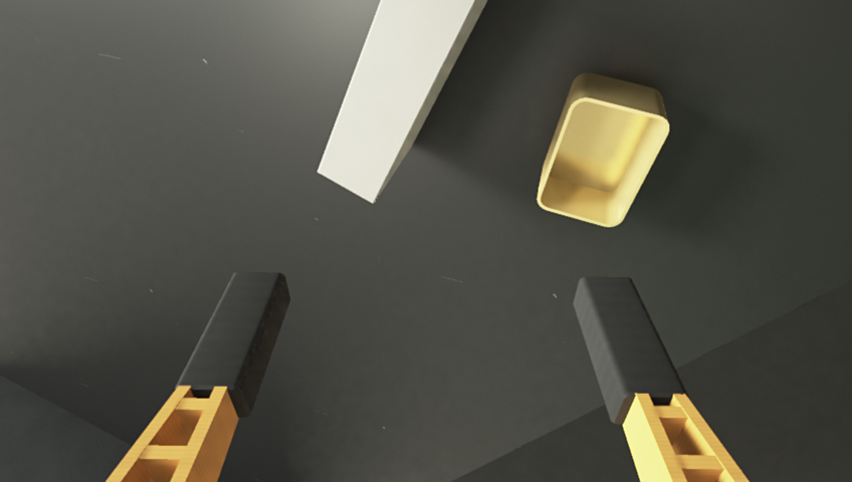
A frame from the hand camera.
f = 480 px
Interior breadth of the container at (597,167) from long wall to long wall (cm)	5.5 centimetres
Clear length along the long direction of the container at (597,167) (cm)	7.9 centimetres
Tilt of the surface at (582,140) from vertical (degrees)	90 degrees
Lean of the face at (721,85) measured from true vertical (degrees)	90 degrees
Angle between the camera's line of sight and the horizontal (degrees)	49 degrees
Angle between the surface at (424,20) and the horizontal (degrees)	0 degrees
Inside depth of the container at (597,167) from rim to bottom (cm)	4.2 centimetres
